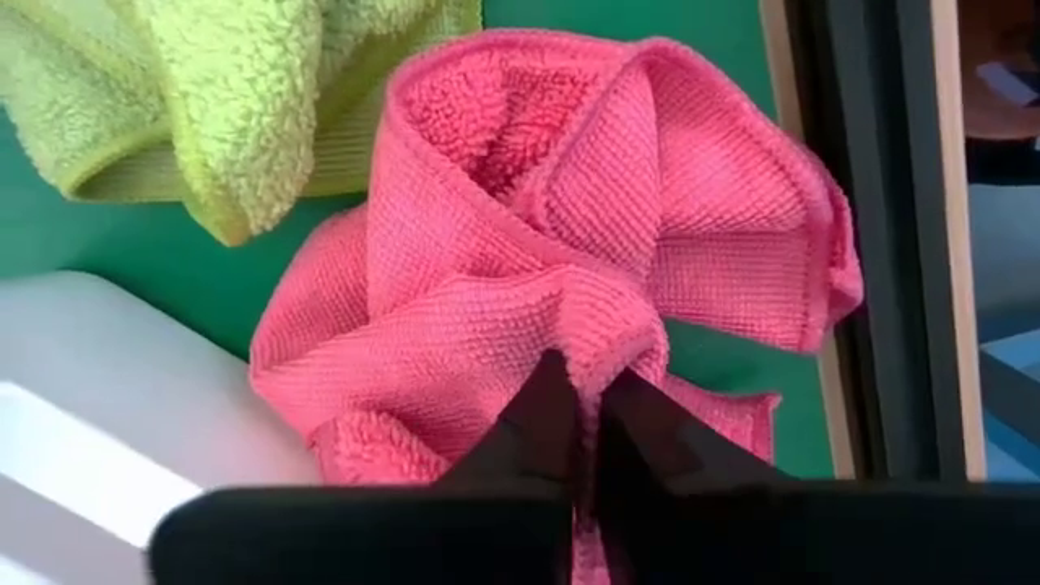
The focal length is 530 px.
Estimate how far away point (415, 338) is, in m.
0.10
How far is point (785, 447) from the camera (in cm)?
15.7
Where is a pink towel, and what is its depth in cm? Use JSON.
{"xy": [602, 244], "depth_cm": 10.6}
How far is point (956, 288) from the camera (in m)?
0.12
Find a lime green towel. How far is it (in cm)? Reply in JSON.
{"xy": [213, 98], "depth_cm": 9.4}
